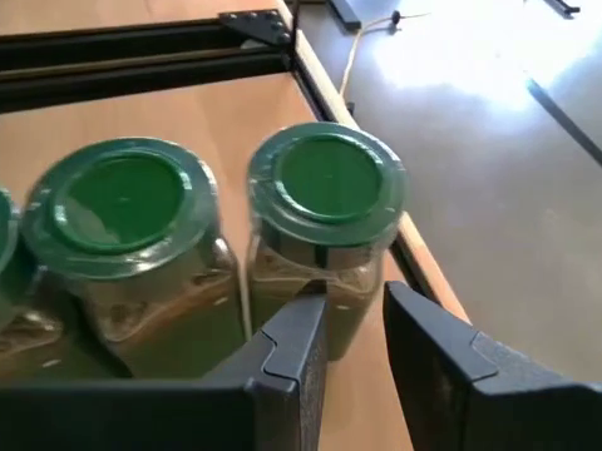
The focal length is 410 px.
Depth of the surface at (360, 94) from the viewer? 164.2 cm
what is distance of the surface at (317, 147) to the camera 11.6 cm
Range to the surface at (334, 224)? 10.3 cm
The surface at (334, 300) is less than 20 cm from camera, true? Yes
